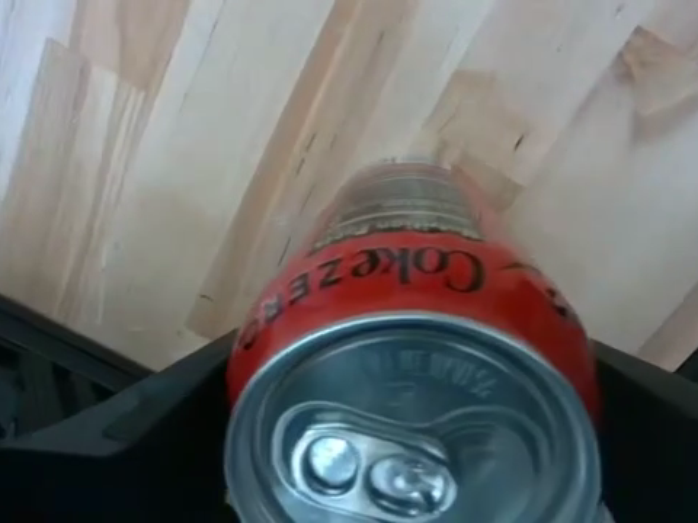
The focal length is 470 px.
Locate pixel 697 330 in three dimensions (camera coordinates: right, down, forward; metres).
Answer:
(0.139, 0.027, 0.182)

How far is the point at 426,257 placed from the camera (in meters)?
0.073

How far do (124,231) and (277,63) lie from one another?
0.091m

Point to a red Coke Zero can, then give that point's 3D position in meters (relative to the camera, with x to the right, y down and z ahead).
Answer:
[412,362], at (0.009, 0.015, 0.068)

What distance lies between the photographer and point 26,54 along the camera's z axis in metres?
0.171

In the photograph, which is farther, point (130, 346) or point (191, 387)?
point (130, 346)

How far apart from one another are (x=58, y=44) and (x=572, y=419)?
19.6 centimetres

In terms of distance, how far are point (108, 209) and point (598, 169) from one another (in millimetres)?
186

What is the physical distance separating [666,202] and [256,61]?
0.155m

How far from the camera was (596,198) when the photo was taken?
168mm

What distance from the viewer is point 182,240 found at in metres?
0.190

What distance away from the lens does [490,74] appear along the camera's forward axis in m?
0.158

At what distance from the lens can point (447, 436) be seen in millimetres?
71

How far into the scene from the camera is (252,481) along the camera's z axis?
0.075 meters

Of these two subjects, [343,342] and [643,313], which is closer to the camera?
[343,342]

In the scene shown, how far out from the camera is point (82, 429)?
0.061 m

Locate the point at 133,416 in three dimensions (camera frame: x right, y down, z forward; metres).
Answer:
(-0.029, 0.021, 0.065)

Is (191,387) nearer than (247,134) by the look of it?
Yes
